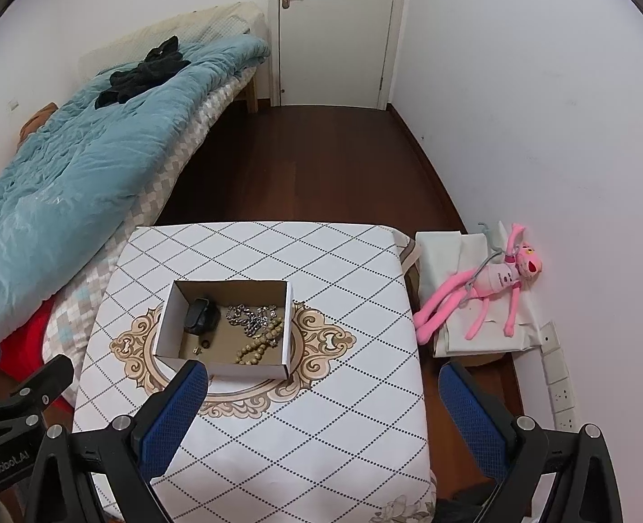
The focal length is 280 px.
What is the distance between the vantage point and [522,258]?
642 millimetres

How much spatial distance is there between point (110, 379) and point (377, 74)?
234.3 cm

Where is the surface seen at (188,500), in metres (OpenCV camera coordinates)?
(-0.181, 0.315, 0.237)

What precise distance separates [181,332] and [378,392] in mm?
309

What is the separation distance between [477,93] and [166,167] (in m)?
1.162

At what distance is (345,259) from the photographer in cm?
49.7

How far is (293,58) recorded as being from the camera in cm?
167.6

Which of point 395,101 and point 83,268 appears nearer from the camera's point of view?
point 83,268

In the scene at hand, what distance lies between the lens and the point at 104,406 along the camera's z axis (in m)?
0.299

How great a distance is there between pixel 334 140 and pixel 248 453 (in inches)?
67.58

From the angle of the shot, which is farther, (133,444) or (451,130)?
(451,130)

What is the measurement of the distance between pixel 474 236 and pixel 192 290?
2.832ft

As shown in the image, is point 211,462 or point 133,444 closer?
point 133,444

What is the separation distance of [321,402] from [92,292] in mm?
483

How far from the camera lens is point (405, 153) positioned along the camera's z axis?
1.629 m

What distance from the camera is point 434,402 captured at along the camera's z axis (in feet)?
2.507

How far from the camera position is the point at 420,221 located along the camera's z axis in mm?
1249

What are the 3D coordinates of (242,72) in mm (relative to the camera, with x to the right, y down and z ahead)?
(-446, -1094, 1283)

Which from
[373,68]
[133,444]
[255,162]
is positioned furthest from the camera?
[373,68]

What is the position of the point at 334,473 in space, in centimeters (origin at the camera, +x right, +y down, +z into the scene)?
(1.7, 27.1, 28.4)

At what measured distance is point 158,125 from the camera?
24.21 inches

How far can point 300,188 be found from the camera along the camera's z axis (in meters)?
1.332

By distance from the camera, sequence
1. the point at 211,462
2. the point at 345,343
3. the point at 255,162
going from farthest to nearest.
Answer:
the point at 255,162
the point at 345,343
the point at 211,462
